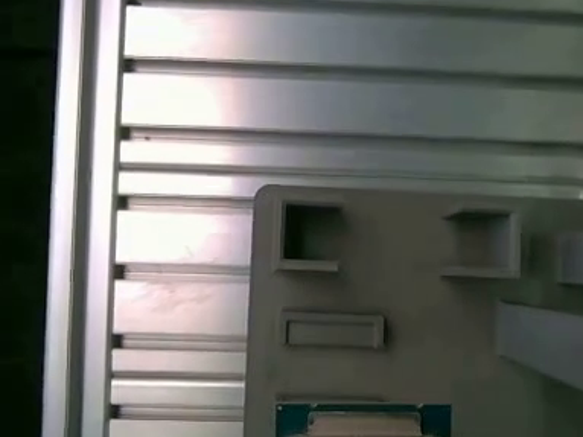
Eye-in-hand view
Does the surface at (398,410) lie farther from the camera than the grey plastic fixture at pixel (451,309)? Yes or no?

no

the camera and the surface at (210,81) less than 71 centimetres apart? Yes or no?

yes

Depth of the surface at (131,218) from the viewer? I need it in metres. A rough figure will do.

0.35 metres

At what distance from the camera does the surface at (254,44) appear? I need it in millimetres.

359 millimetres

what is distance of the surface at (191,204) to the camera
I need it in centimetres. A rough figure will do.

36 centimetres

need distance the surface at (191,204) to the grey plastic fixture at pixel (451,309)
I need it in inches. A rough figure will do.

6 inches

